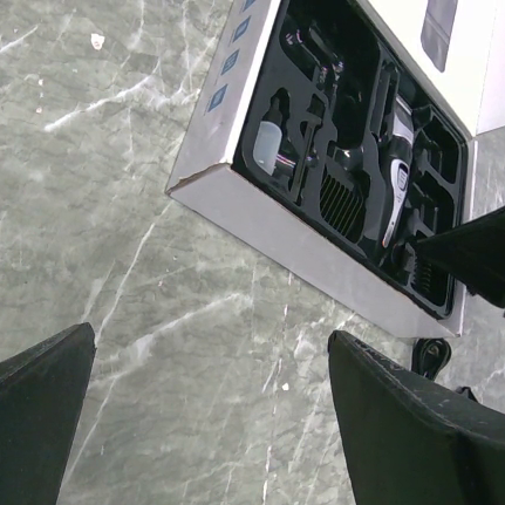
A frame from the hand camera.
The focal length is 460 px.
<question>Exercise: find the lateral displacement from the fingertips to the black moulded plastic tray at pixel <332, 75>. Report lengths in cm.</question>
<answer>right 8.7</answer>
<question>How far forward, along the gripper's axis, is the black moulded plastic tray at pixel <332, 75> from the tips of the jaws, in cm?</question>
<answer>28.8</answer>
